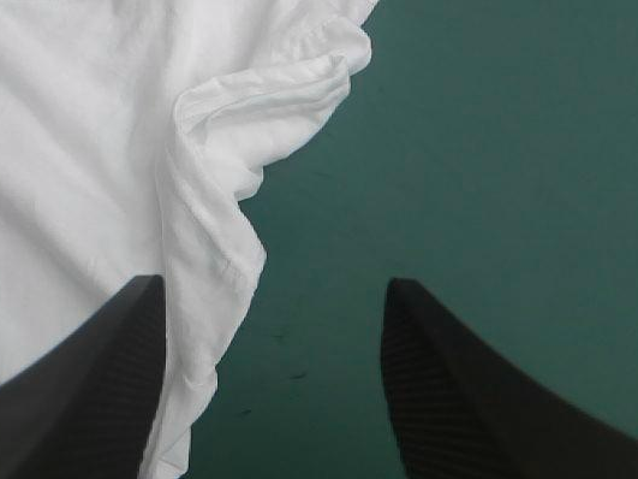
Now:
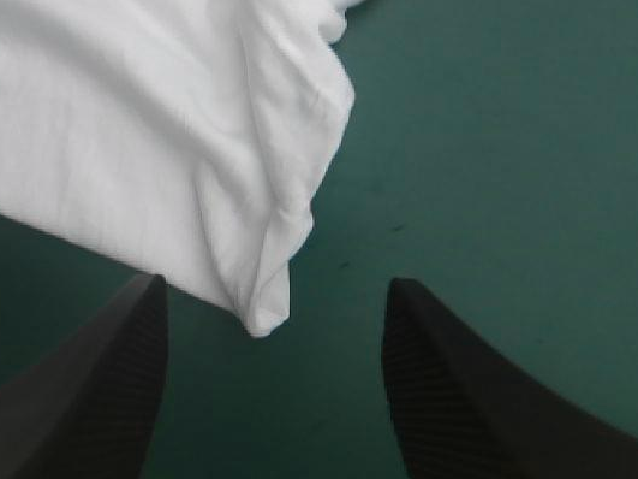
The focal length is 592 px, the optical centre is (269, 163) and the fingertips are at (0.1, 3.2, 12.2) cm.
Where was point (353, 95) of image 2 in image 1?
[265, 257]
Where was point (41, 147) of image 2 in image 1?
out of view
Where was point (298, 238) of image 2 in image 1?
[200, 405]
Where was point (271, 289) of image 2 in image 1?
[172, 450]
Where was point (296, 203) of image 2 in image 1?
[200, 370]
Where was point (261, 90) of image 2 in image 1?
[174, 253]
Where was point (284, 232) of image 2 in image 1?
[186, 400]
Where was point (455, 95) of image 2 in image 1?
[362, 246]
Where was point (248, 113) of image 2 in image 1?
[160, 266]
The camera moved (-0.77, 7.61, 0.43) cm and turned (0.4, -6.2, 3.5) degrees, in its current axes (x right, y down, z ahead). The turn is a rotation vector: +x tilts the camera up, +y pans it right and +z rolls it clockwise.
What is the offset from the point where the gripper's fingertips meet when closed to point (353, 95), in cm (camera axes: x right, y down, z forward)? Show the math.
In image 1: (265, 257)
Lens distortion: small
With the camera's turn undone = (265, 257) rotated by (-0.4, 6.2, -3.5) degrees = (335, 260)
Disparity in y = 260 - 95 = 165 px
Pixels from centre = 260 - 163 = 97 px
Depth = (focal length · move down - pixels from centre · move ahead) / disparity = (592 · 7.61 - 97 · 0.43) / 165 = (4505.12 - 41.71) / 165 = 4463.41 / 165 = 27.1 cm
Right of the camera = (x - centre x) · depth / focal length = (353 - 269) · 27.1 / 592 = 3.8 cm
Down from the camera = (y - centre y) · depth / focal length = (95 - 163) · 27.1 / 592 = -3.1 cm
Offset = (right, down, depth) - fingertips = (3.8, -3.1, 27.1) - (0.1, 3.2, 12.2) = (3.7, -6.3, 14.9) cm
Between the fingers? no
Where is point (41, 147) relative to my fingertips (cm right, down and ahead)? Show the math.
In image 1: out of view, so can't triangulate
Depth ≈ 29.3 cm
Right of the camera = (x - centre x) · depth / focal length = (41 - 269) · 29.3 / 592 = -11.3 cm
Down from the camera = (y - centre y) · depth / focal length = (147 - 163) · 29.3 / 592 = -0.8 cm
Offset = (right, down, depth) - fingertips = (-11.3, -0.8, 29.3) - (0.1, 3.2, 12.2) = (-11.4, -4.0, 17.1) cm
Between the fingers? no
